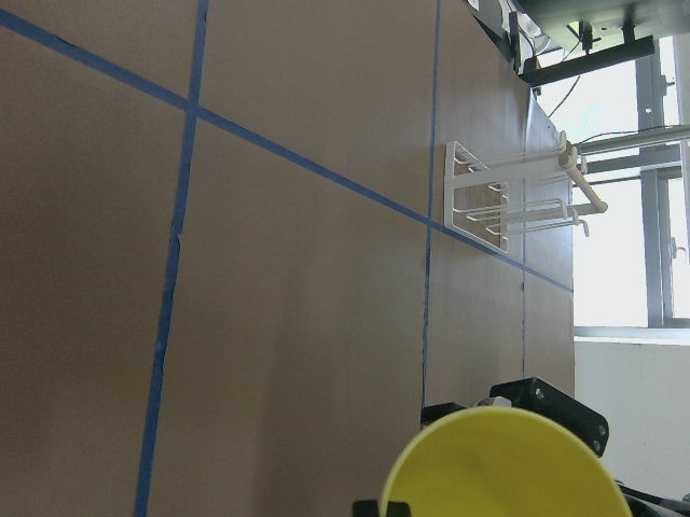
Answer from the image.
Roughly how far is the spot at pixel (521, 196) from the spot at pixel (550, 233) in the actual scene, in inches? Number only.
8.4

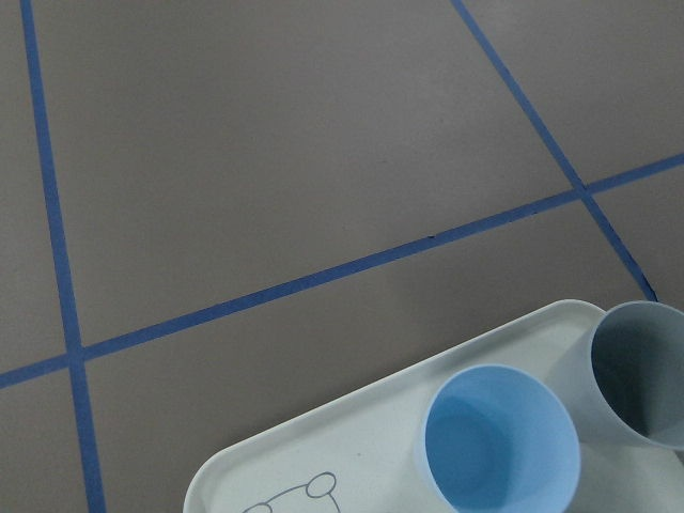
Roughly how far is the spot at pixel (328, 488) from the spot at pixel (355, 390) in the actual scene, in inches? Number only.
2.4

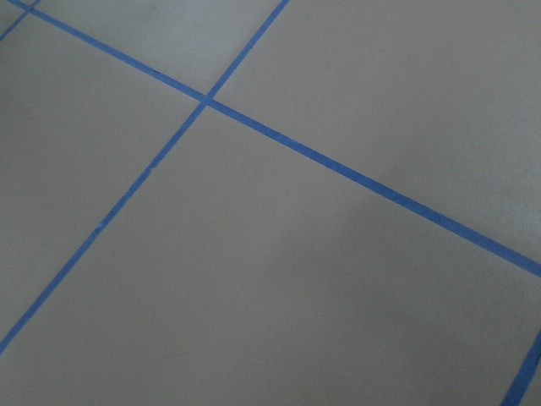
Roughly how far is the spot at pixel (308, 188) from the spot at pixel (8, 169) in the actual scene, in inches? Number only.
15.2

